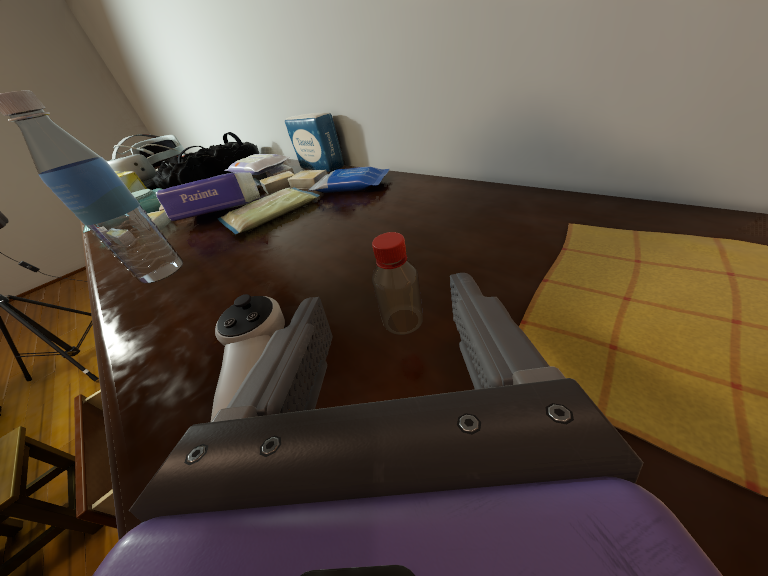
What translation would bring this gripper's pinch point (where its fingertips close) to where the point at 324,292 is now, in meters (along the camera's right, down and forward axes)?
(-0.069, -0.006, 0.154)

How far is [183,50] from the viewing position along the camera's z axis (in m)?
0.976

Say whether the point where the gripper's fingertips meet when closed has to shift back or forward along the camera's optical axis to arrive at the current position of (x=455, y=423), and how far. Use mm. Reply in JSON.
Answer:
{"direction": "back", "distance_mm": 97}

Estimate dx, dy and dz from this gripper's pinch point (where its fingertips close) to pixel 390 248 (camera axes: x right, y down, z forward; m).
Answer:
(0.002, -0.038, 0.037)

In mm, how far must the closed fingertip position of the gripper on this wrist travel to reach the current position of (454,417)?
98

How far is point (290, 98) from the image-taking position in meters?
0.709

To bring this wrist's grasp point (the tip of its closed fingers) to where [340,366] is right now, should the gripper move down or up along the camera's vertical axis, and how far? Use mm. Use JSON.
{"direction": "down", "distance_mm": 54}

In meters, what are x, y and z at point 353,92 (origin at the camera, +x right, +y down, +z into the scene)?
(-0.062, -0.400, 0.557)

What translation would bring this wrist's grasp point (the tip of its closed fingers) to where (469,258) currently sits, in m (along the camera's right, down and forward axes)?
(0.095, -0.044, 0.155)

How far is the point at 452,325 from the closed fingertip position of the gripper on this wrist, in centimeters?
10.6

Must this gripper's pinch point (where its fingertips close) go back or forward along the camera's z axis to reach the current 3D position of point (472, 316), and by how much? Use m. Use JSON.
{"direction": "back", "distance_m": 0.047}

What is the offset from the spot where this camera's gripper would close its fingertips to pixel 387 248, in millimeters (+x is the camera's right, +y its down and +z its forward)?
(0, -39, 37)

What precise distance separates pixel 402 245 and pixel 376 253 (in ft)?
0.065

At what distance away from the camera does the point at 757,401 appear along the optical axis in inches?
6.14

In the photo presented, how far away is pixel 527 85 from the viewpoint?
1.167 ft

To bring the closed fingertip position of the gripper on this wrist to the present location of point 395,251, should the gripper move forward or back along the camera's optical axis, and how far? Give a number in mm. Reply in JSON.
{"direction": "forward", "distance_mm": 39}

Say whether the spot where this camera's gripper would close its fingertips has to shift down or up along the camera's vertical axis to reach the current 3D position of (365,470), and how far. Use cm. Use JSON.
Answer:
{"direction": "down", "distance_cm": 2.4}

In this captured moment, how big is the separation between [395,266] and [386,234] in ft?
0.085

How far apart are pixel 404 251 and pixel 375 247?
0.022 m

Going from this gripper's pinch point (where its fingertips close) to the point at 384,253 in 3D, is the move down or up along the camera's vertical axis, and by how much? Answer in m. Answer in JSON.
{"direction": "up", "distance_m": 0.035}
